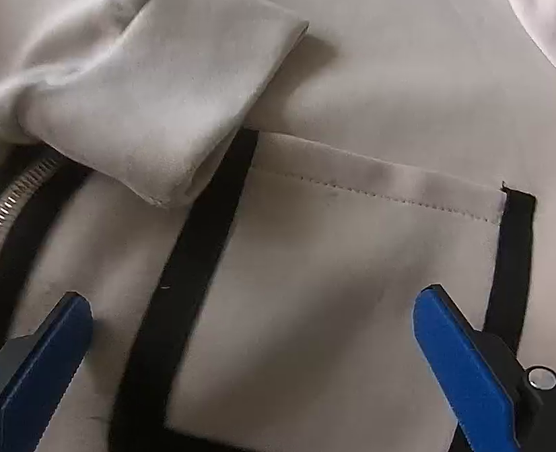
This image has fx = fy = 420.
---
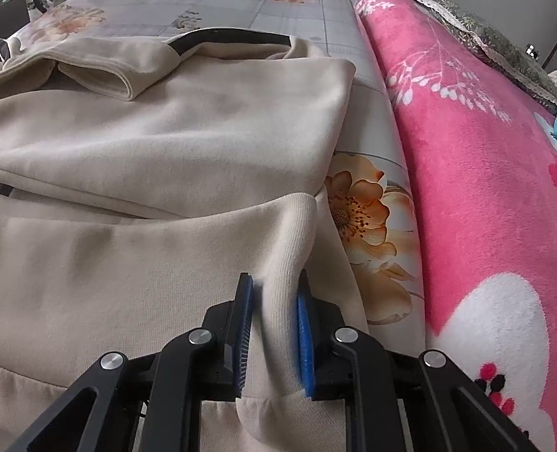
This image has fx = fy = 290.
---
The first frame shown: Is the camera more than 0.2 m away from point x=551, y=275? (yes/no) no
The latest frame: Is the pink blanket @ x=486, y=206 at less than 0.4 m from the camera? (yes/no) yes
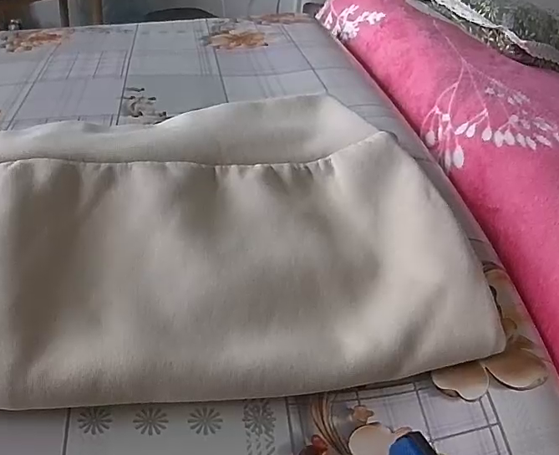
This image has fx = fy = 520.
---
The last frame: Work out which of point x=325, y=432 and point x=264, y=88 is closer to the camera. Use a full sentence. Measured from the camera, the closer of point x=325, y=432 and point x=264, y=88 is point x=325, y=432.
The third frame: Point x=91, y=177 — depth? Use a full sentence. Looking through the camera, point x=91, y=177 is about 0.274 m away.
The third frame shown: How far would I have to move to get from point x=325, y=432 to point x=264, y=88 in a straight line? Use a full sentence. Going straight from point x=325, y=432 to point x=264, y=88 covers 0.373 m.
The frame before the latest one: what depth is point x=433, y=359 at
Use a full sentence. The estimated depth of point x=433, y=359 from the camera is 0.066 m.
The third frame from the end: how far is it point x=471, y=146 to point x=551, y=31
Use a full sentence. The 3D distance between point x=471, y=146 and point x=551, y=31 comes to 0.093 m.
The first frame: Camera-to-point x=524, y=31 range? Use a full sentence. From where the picture was taken, point x=524, y=31 is about 0.170 m away.
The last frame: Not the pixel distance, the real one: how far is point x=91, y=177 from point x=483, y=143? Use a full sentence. The 3D distance between point x=91, y=177 and point x=483, y=143 comes to 0.325 m.
